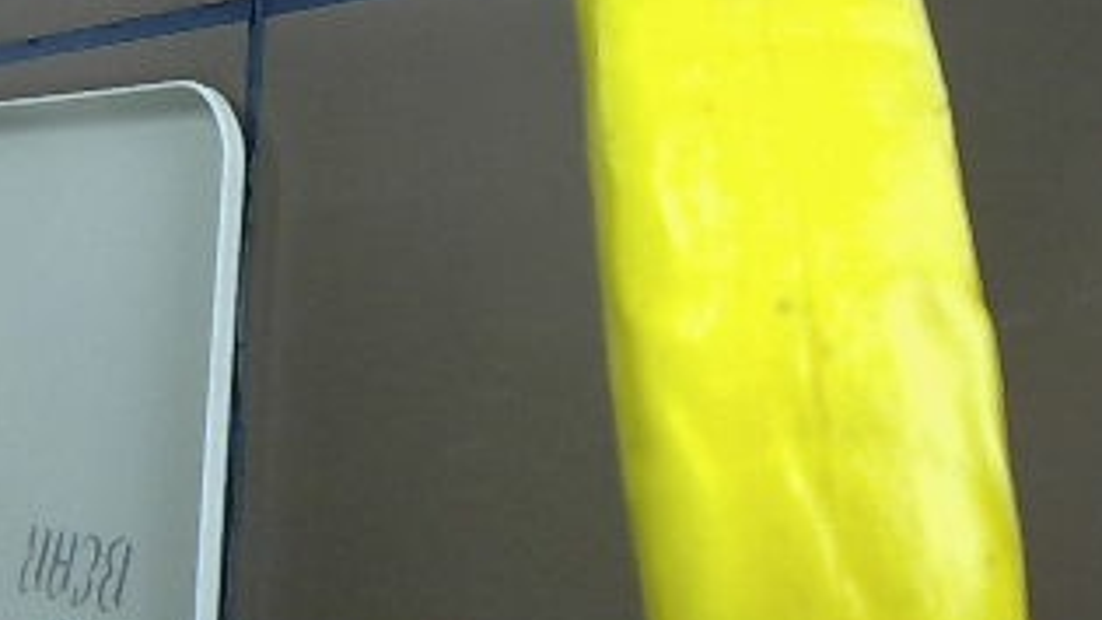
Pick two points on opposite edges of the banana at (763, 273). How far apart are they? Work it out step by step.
Physical span: about 2.8 cm
Endpoints: (608, 292), (969, 248)
Apparent span = sqrt((969 - 608)^2 + (292 - 248)^2) = 364 px
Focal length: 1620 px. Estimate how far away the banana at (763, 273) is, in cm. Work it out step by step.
Distance = focal length * physical span / apparent span = 1620 * 2.8 / 364 = 12.5 cm
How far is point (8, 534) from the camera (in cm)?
69.9
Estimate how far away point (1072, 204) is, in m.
0.413
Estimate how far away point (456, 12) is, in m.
0.564
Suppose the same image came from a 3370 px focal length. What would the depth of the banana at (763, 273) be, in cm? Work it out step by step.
Distance = focal length * physical span / apparent span = 3370 * 2.8 / 364 = 25.9 cm
